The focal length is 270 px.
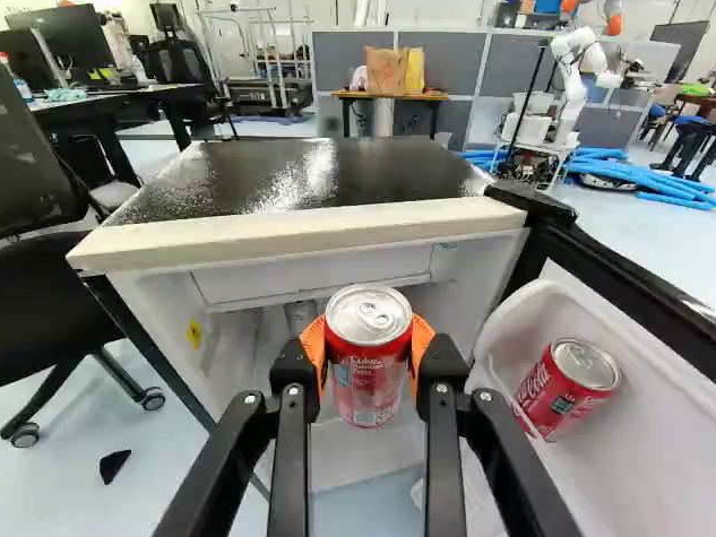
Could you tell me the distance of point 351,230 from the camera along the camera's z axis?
256mm

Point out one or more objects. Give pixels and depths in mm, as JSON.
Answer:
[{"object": "red can", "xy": [370, 365], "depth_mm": 157}]

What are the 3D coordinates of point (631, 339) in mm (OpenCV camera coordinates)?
(217, 56, 200)

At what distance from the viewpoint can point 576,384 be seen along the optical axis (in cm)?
20.4

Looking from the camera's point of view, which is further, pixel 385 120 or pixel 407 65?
pixel 385 120

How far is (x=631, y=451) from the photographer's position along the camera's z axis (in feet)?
0.66

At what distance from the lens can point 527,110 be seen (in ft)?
7.62

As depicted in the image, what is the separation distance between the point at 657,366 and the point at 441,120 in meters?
3.34

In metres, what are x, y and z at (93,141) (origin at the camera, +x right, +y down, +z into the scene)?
(-2.305, -1.103, 2.400)

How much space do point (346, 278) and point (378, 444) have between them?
65.5cm

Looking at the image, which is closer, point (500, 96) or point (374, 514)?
point (374, 514)

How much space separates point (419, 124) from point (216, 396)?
10.653 feet

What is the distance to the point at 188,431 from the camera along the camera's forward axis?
2.749ft

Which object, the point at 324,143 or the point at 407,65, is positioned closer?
the point at 324,143

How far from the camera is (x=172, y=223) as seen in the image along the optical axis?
261 mm

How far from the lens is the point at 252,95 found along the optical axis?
17.071 ft

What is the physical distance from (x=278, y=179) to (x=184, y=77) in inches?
104.96

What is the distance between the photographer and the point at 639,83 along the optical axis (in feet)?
5.98
